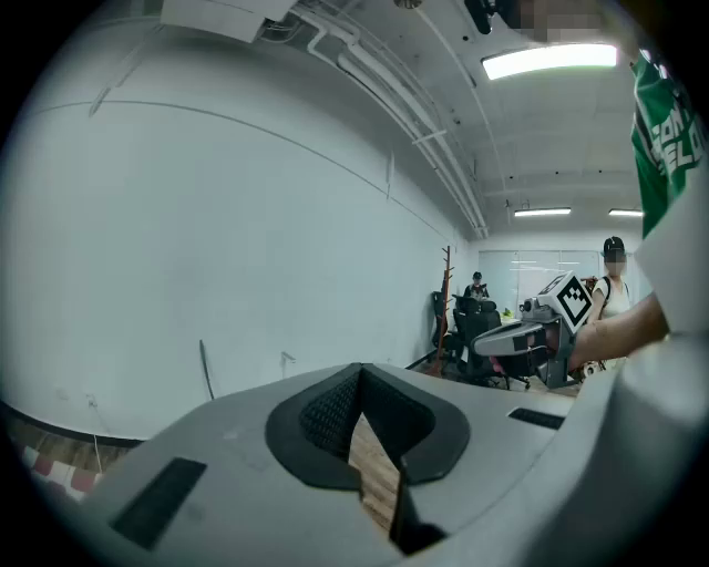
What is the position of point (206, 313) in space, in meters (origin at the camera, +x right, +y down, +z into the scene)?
(-0.781, 0.162, 0.682)

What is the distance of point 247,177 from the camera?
782 mm

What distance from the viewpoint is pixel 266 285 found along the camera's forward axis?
0.906 metres

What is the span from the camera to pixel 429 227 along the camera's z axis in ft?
7.498

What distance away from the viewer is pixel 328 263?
1.187m

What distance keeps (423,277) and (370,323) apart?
44.33 inches

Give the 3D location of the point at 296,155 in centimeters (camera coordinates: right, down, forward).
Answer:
(-43.3, -89.5, 96.9)

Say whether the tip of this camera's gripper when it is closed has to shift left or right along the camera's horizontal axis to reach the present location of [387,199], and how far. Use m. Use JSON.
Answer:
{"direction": "right", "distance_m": 0.296}

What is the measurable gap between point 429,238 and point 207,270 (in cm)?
247.9

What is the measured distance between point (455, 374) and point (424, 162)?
3128 mm

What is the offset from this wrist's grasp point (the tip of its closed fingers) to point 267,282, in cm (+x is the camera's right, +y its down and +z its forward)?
(-53.8, -5.2, 80.1)

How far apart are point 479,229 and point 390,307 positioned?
3277 mm

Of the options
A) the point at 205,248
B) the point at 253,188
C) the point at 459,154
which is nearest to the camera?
the point at 205,248

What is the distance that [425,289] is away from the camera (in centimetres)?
222.5

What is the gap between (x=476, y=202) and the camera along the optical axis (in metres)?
2.440

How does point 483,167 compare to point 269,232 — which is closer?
point 269,232

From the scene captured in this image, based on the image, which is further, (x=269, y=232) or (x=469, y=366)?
(x=469, y=366)

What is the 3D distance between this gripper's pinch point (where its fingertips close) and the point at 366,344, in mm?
1445

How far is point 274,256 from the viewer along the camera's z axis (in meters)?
0.931

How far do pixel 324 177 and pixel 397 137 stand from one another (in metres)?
1.417

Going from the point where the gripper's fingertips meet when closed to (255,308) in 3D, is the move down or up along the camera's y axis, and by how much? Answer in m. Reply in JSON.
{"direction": "down", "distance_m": 0.094}

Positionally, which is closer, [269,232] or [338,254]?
[269,232]

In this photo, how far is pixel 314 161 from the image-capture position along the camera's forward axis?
1.062 m

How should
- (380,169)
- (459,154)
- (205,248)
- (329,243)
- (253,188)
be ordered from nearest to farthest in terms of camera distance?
(205,248)
(253,188)
(329,243)
(380,169)
(459,154)

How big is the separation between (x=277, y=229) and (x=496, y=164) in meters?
3.797

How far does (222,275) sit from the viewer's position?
2.423 feet

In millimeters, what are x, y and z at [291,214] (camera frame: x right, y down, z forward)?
(-426, -442, 993)
